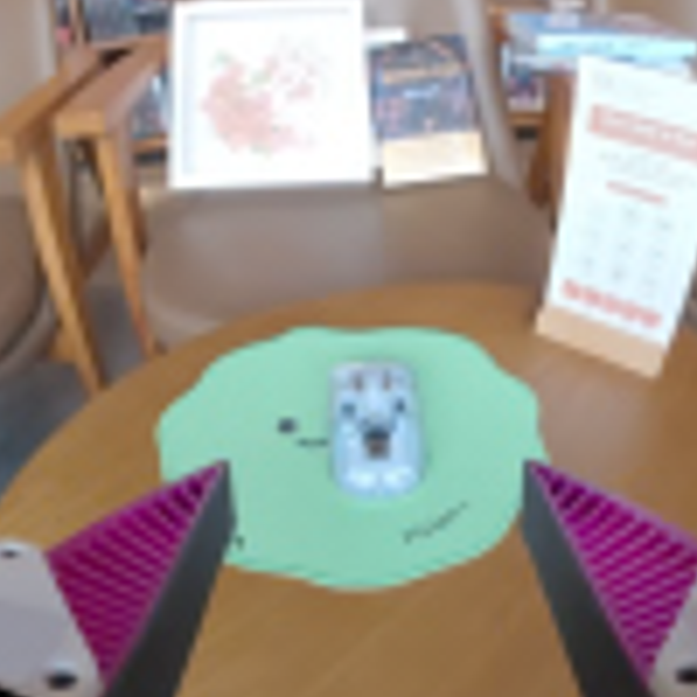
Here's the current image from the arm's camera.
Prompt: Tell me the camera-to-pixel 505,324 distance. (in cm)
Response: approx. 47.3 cm

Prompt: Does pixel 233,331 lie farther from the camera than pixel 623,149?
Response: yes

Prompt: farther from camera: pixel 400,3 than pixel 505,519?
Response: yes

